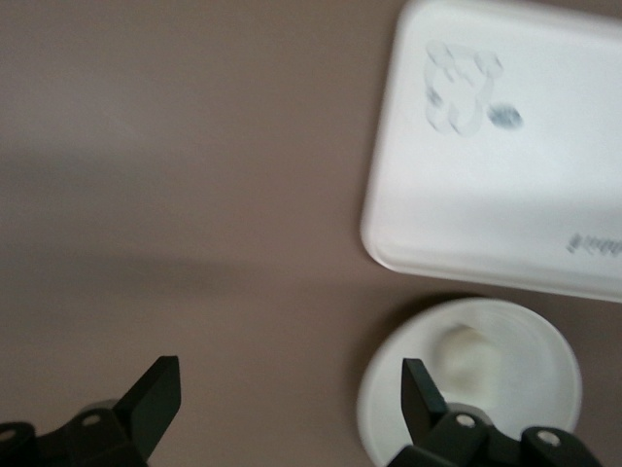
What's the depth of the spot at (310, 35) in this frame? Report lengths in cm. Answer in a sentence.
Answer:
The camera sees the spot at (310, 35) at a depth of 28.8 centimetres.
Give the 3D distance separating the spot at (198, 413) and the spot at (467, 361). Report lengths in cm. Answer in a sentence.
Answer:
Between the spot at (198, 413) and the spot at (467, 361), the distance is 25.1 centimetres.
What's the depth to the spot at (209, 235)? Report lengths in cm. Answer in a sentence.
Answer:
The camera is separated from the spot at (209, 235) by 31.2 centimetres.
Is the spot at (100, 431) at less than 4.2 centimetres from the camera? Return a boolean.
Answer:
false
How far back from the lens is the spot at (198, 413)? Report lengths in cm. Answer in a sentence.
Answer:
The spot at (198, 413) has a depth from the camera of 34.2 centimetres.
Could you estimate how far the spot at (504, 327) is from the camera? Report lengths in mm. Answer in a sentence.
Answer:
From where the picture was taken, the spot at (504, 327) is about 338 millimetres away.
